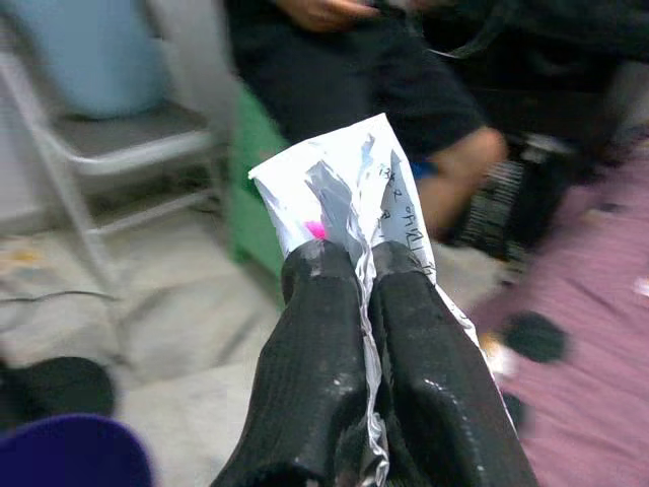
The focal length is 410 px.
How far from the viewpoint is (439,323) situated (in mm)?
65

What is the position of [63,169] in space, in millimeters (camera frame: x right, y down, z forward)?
(-624, -170, 996)

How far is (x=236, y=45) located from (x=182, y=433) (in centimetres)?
77.5

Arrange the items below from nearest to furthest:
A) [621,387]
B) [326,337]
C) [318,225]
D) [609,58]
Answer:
[326,337]
[318,225]
[621,387]
[609,58]

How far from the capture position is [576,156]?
0.999 meters

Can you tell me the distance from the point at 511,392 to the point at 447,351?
450 mm

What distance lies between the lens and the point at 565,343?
1.673ft

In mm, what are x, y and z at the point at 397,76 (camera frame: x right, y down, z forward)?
(152, -336, 845)

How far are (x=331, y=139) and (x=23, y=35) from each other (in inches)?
46.63

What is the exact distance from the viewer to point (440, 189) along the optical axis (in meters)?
0.915

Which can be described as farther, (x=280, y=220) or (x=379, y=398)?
(x=280, y=220)

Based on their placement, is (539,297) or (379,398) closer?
(379,398)

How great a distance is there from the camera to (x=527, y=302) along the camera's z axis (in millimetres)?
587

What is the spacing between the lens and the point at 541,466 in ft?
1.220

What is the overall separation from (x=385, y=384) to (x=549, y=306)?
1.947 ft

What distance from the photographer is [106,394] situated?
874 mm

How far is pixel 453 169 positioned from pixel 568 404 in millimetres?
555

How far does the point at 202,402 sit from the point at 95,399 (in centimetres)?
22.0

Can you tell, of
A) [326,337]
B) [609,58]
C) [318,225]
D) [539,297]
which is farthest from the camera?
[609,58]

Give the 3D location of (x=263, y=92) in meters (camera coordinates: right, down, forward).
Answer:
(-0.113, -0.281, 0.787)

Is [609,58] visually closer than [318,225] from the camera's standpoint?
No

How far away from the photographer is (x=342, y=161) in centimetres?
10.5

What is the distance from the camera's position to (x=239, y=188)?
40.45 inches
